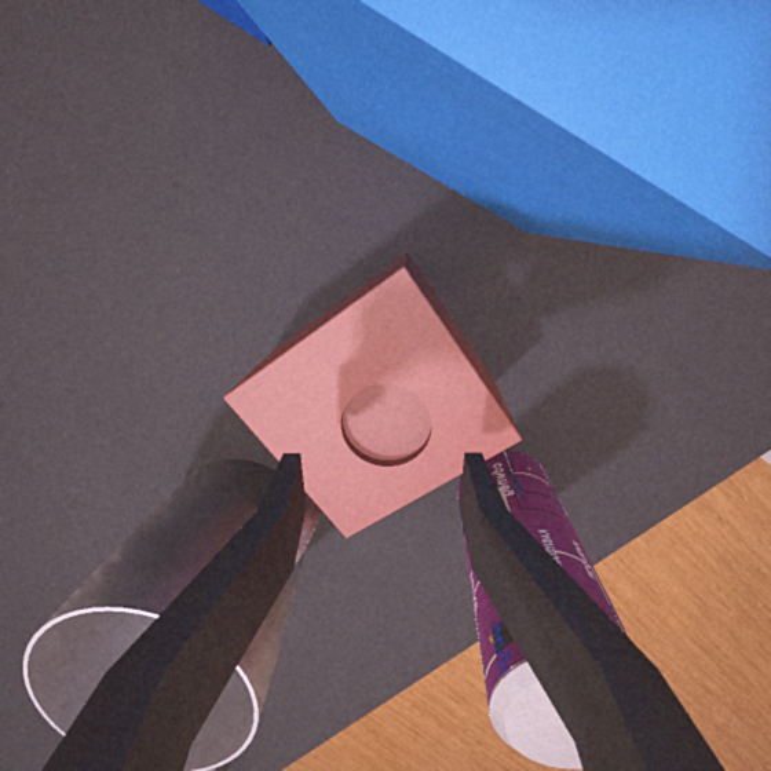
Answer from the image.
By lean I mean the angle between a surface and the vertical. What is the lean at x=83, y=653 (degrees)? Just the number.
1
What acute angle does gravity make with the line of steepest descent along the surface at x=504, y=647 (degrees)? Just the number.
0
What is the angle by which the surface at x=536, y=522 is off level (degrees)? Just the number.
90
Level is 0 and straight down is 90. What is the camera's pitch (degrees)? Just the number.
69
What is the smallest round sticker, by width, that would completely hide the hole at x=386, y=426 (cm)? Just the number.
4
